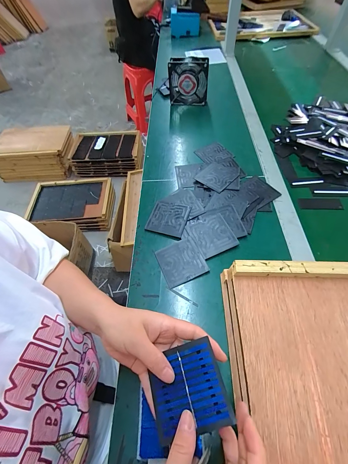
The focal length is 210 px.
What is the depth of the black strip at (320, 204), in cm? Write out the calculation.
Edges: (298, 203), (342, 204)
Actual size ≈ 9.8 cm
Size in pixels = √((342 − 298)² + (204 − 203)²) = 44 px
Distance from the camera = focal length × actual size / size in pixels = 210 × 9.8 / 44 = 46.8 cm
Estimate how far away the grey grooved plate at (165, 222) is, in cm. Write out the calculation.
Edges: (150, 214), (186, 223)
Actual size ≈ 7.8 cm
Size in pixels = √((186 − 150)² + (223 − 214)²) = 37 px
Distance from the camera = focal length × actual size / size in pixels = 210 × 7.8 / 37 = 44.3 cm
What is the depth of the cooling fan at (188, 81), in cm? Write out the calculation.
Edges: (188, 57), (188, 106)
Actual size ≈ 15.6 cm
Size in pixels = 106 − 57 = 49 px
Distance from the camera = focal length × actual size / size in pixels = 210 × 15.6 / 49 = 66.9 cm
